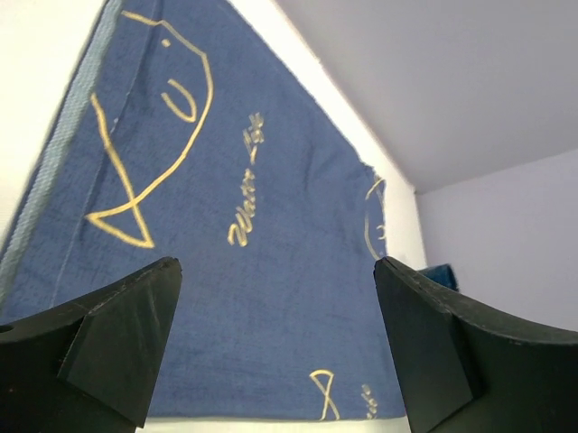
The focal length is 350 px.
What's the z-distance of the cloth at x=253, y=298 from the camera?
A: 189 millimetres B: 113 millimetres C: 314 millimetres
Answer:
C
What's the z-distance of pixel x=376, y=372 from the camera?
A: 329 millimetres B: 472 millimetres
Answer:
B
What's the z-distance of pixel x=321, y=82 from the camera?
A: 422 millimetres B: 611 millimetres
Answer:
B
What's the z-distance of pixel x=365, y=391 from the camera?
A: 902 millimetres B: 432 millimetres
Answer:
B
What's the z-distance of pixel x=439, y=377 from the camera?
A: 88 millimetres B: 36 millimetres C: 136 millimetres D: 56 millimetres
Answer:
A
